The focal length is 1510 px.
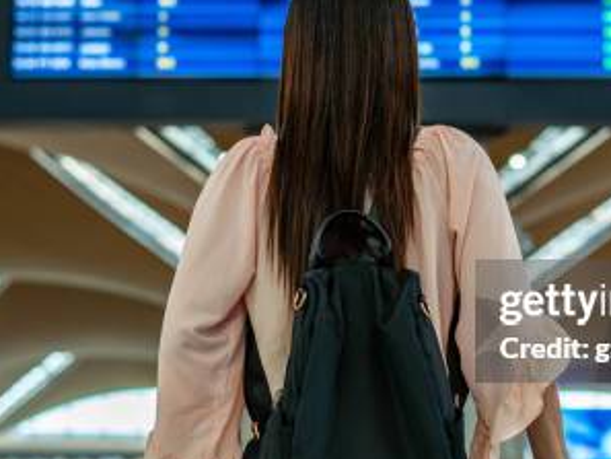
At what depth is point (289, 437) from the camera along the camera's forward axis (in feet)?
7.16

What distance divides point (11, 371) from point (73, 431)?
363 inches

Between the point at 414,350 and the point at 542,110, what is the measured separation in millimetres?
5266

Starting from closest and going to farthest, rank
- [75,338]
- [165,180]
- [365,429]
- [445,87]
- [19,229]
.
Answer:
1. [365,429]
2. [445,87]
3. [165,180]
4. [19,229]
5. [75,338]

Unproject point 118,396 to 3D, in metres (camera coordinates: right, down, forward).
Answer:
(-8.27, 7.36, 67.38)

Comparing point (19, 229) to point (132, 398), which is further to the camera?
point (132, 398)

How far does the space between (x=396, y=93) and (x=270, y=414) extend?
1.81 feet

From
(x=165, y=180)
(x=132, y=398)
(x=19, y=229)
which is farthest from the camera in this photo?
(x=132, y=398)

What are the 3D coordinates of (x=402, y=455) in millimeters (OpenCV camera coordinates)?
(136, 318, 2127)

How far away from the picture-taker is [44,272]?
3934 cm

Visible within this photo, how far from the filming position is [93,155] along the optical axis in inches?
1039

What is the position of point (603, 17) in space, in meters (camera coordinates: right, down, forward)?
(1.49, -1.06, 7.44)

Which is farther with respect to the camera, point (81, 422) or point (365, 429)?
point (81, 422)

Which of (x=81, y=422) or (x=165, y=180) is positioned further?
(x=81, y=422)

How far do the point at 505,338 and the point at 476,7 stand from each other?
5192 millimetres

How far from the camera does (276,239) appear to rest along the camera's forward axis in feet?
8.06

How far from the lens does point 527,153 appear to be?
24557 mm

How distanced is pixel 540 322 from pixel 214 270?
0.55 metres

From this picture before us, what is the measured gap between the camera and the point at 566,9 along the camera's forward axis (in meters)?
7.43

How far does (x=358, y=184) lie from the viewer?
2.41 m

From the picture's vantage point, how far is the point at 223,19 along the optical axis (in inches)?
298

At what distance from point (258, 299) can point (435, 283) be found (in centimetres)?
29

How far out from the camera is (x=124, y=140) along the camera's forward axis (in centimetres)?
2535
